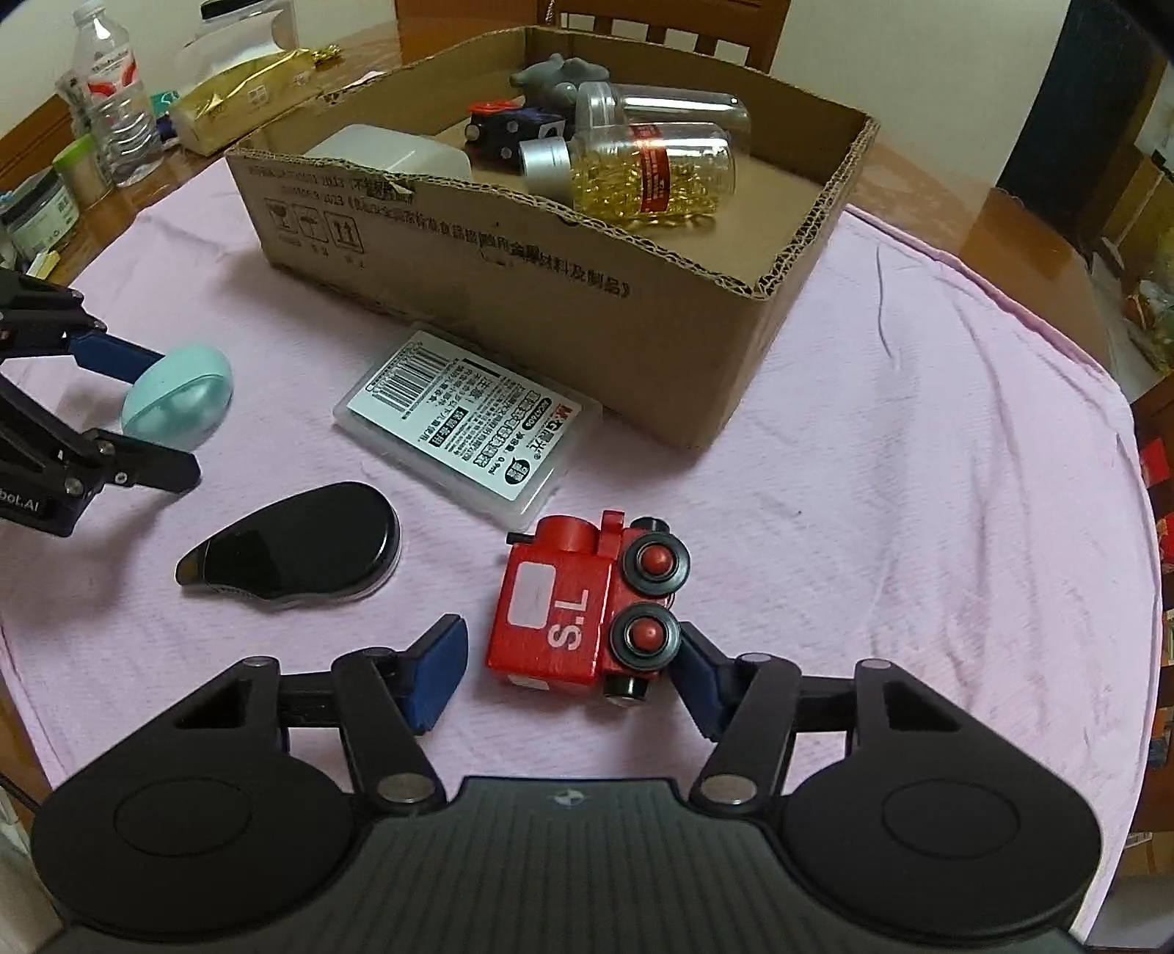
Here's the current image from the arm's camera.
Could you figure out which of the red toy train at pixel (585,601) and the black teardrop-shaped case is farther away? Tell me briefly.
The black teardrop-shaped case is deeper.

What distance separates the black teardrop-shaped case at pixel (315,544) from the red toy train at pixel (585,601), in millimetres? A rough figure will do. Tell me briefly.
It comes to 89 mm.

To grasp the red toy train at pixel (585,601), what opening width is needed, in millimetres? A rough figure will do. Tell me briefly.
About 45 mm across.

